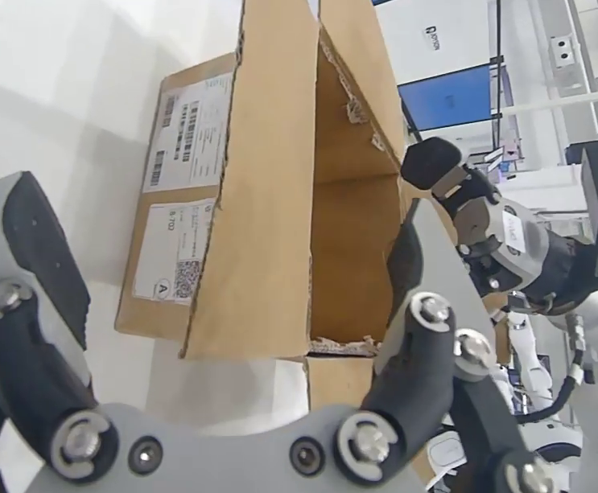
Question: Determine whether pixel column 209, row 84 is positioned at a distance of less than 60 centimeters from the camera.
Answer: Yes

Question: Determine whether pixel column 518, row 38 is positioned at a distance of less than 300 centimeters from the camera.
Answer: No

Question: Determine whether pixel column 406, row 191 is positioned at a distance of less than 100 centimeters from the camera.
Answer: Yes

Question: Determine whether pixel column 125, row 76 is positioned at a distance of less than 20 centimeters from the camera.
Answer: No

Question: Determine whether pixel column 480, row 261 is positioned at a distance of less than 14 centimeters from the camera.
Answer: No

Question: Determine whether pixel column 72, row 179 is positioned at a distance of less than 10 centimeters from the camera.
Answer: No

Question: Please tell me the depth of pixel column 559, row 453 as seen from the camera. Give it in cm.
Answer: Pixel column 559, row 453 sits about 178.4 centimeters away.

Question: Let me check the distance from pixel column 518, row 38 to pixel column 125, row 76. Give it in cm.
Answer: Roughly 621.2 centimeters in a straight line.

